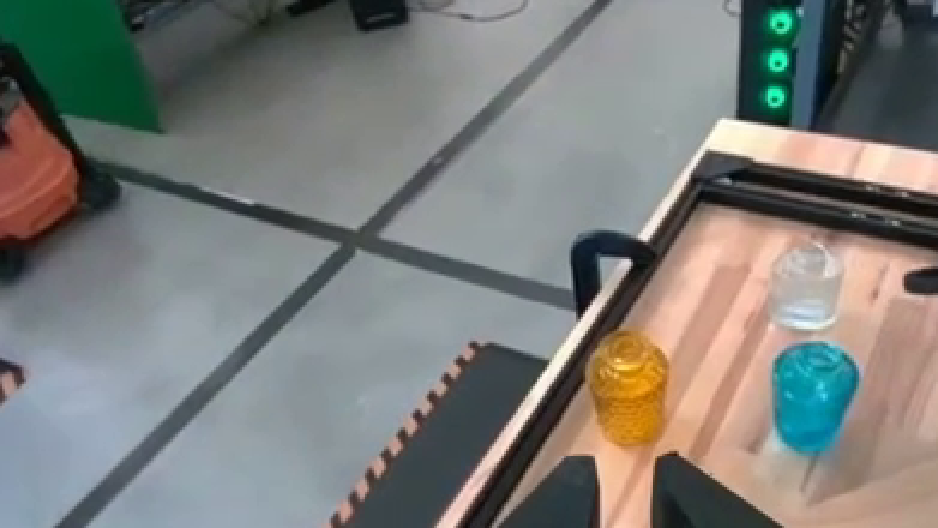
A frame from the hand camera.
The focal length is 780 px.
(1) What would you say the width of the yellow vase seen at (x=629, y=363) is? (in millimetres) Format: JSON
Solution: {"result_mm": 64}
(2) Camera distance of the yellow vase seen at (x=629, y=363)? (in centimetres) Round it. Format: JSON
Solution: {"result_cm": 66}
